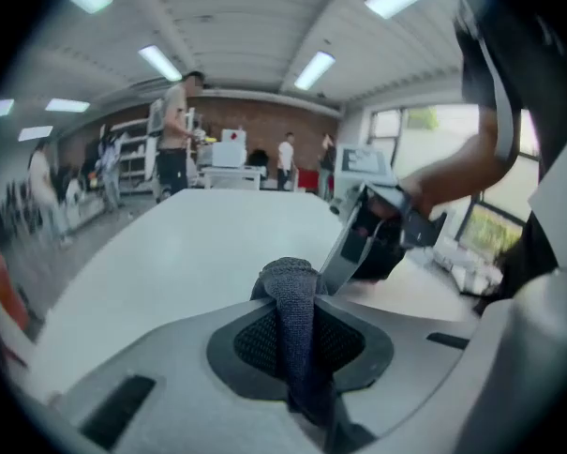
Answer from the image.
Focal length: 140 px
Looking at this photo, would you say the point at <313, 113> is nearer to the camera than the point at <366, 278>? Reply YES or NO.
NO
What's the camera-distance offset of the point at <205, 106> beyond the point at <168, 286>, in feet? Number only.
9.0
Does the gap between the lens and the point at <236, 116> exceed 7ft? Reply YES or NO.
YES
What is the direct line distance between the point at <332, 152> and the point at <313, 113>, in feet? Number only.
5.1
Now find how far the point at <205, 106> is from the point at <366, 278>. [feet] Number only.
15.9
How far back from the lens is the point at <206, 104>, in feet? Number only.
9.4
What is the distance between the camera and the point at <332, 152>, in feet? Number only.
10.6
